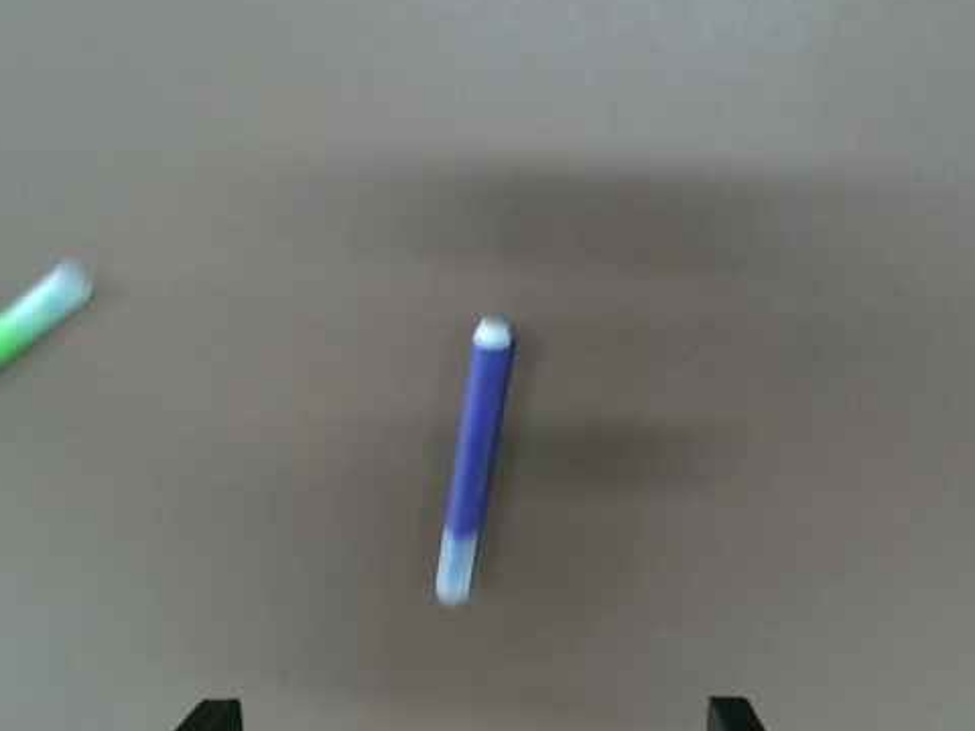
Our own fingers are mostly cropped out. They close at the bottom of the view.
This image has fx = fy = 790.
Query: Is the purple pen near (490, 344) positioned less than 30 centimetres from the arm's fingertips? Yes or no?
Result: Yes
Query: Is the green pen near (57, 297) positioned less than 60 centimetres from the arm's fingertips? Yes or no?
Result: Yes
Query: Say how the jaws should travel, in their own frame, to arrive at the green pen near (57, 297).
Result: Left: 18.6 centimetres, up: 9.8 centimetres, forward: 17.2 centimetres
